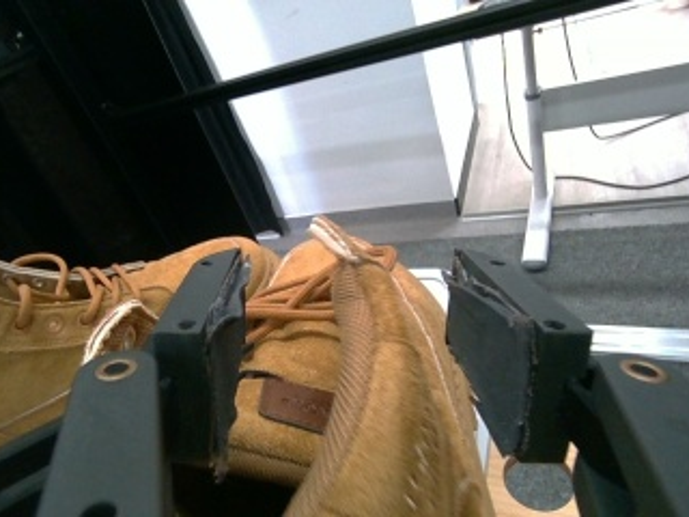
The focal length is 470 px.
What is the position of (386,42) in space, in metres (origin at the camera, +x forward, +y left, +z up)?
(0.884, -0.077, 0.406)

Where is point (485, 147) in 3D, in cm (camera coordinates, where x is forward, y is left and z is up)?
(206.0, -60.0, 47.6)

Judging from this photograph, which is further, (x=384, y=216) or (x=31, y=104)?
(x=384, y=216)

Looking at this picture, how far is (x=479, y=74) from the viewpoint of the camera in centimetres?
232.5

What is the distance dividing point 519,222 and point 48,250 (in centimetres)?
146.7

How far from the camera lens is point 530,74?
4.586 ft

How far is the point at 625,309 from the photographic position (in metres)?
1.238

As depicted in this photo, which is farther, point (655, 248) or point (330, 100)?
point (330, 100)

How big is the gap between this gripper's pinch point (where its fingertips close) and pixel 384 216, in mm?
1754

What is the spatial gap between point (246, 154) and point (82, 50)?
64.1 cm

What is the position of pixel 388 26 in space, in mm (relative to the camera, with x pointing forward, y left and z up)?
(1370, -126, 674)

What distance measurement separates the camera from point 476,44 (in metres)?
2.245

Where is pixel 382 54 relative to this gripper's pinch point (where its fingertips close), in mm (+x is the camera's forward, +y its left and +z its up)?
(785, -71, 394)

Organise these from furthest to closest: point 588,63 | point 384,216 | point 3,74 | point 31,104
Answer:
point 588,63 > point 384,216 > point 31,104 > point 3,74

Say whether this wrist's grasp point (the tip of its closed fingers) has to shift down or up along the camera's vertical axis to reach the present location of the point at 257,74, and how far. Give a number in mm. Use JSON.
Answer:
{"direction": "up", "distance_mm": 415}

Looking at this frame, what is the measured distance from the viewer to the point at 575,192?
1652 millimetres

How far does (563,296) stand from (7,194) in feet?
4.962

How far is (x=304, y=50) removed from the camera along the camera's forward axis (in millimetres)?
1470

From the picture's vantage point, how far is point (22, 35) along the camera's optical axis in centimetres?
110.7

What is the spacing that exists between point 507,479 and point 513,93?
224.2 centimetres

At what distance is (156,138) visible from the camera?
1.353m

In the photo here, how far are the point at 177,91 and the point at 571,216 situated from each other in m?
1.279

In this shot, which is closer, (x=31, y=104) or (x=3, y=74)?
(x=3, y=74)

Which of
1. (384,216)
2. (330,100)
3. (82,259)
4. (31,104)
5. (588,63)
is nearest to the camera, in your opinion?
(31,104)

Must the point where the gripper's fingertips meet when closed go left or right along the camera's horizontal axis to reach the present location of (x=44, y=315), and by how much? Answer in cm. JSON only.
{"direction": "left", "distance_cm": 17.3}

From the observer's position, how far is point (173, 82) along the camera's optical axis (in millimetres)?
1273

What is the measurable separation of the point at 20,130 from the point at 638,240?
1.738 metres
